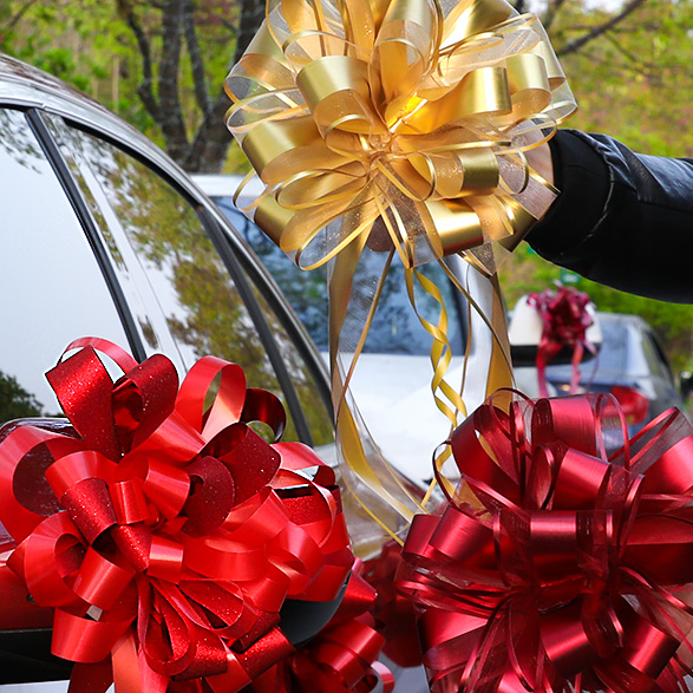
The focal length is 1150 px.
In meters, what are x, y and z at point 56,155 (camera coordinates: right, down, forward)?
(-0.40, -0.26, 1.58)

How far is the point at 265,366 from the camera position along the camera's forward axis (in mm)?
2118

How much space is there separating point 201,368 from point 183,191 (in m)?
1.24

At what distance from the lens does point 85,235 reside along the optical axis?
5.22ft

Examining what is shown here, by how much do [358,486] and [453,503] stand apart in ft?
0.81

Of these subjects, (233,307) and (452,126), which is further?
(233,307)

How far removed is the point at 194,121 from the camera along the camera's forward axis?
11.3 meters

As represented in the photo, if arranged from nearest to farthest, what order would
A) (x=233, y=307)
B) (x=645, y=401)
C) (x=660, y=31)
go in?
(x=233, y=307), (x=645, y=401), (x=660, y=31)

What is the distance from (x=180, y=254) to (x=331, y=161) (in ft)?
3.13

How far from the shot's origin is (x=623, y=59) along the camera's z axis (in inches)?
487

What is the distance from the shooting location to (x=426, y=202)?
3.44 ft

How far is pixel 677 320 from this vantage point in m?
19.7

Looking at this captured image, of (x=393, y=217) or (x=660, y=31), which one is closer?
(x=393, y=217)

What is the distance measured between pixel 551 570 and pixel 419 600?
0.42 ft

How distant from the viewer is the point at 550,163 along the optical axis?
122 cm

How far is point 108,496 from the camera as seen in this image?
0.86 m

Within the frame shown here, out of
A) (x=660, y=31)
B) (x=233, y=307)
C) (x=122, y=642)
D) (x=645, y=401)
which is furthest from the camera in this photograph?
(x=660, y=31)

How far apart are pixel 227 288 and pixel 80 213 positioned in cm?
57

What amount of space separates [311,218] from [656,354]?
27.1 ft

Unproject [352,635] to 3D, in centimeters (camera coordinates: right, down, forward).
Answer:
(1, 29, 115)

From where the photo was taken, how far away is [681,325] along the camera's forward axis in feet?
65.0

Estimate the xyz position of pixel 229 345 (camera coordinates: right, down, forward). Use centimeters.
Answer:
(-20, 0, 195)

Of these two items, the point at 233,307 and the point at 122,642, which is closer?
the point at 122,642
